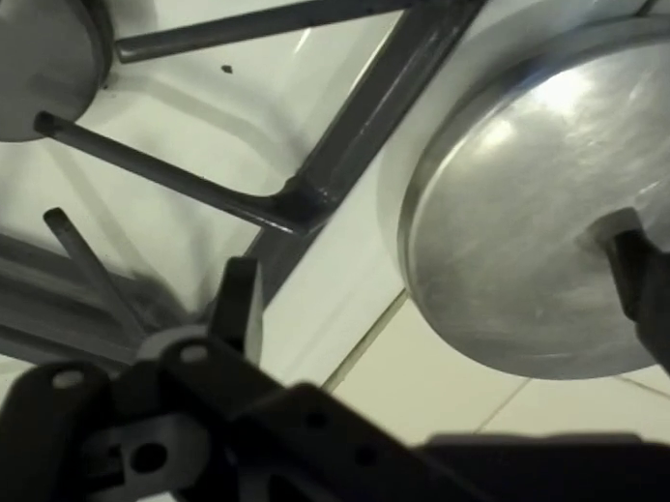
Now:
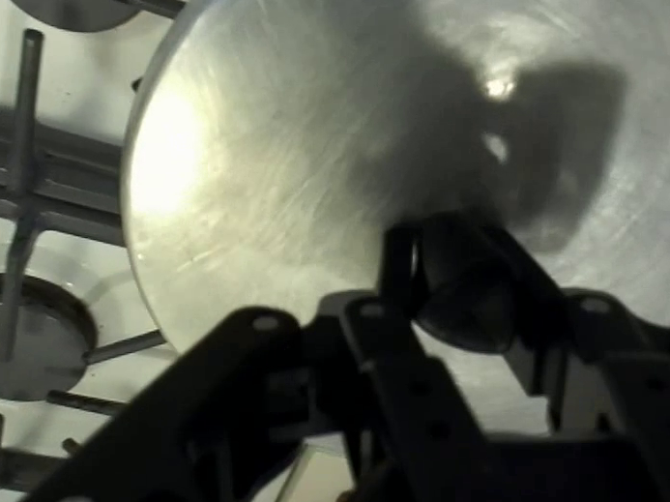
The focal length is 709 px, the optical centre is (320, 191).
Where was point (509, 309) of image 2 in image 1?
moved
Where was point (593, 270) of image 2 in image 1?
out of view
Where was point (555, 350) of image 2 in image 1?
on the gripper
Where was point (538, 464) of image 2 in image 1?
on the gripper
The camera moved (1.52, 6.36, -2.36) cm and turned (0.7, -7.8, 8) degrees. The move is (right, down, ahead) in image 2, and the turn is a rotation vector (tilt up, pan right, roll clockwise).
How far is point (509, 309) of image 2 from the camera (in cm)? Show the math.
Same point in image 1: it moved, so can't triangulate
Estimated depth: about 14.5 cm
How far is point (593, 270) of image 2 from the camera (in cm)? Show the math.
Same point in image 1: out of view, so can't triangulate
Estimated depth: about 17.4 cm
